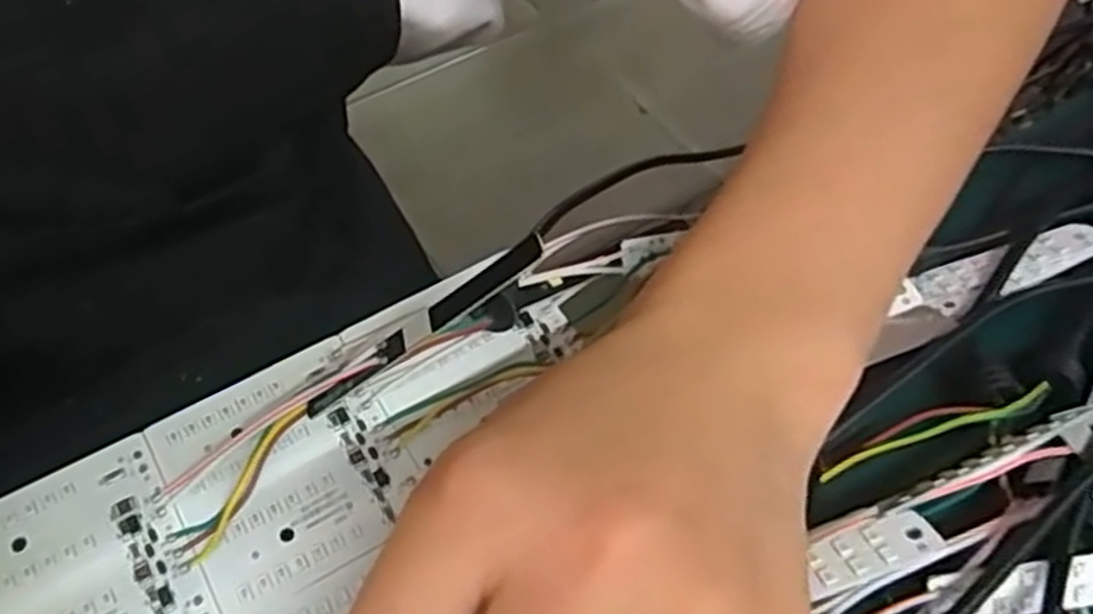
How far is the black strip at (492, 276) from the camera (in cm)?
20.0
